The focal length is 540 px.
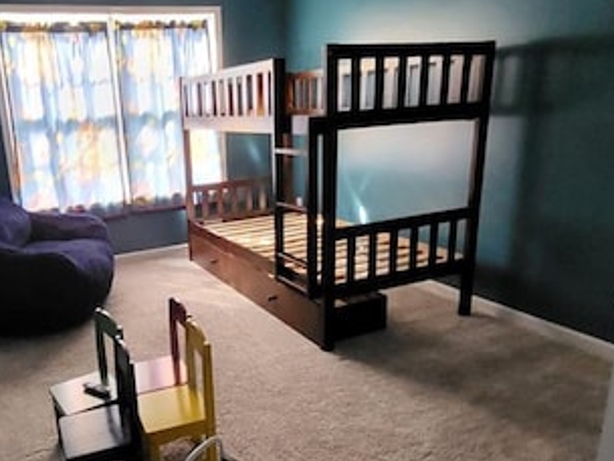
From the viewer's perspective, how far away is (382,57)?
261 cm

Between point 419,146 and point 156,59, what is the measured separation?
79.9 inches

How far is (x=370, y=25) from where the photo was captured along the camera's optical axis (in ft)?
12.4

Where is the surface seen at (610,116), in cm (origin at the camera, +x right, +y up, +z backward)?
(127, 49, -271)

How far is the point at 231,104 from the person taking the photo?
3.27m

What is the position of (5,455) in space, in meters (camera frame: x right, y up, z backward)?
(-1.13, -0.85, -1.81)

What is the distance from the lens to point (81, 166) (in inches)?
154

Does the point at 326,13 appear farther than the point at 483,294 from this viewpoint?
Yes

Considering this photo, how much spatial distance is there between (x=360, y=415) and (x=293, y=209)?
1.10 m

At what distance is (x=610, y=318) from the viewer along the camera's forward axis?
111 inches

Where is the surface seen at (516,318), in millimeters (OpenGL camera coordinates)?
(1078, -478, -3213)

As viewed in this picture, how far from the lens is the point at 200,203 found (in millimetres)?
4096

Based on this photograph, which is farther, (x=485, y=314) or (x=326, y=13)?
(x=326, y=13)

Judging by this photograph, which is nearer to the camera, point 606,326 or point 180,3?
point 606,326

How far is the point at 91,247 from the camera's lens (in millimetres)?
3181

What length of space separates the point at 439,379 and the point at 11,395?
1.93 meters

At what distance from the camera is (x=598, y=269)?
285 cm

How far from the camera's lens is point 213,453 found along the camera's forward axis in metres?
1.66

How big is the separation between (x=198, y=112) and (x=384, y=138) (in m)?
1.27

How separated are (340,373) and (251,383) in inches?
16.4

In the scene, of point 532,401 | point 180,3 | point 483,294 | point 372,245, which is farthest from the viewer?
point 180,3

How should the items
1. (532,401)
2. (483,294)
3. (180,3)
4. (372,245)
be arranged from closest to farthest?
(532,401), (372,245), (483,294), (180,3)

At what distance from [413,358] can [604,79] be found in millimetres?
1477
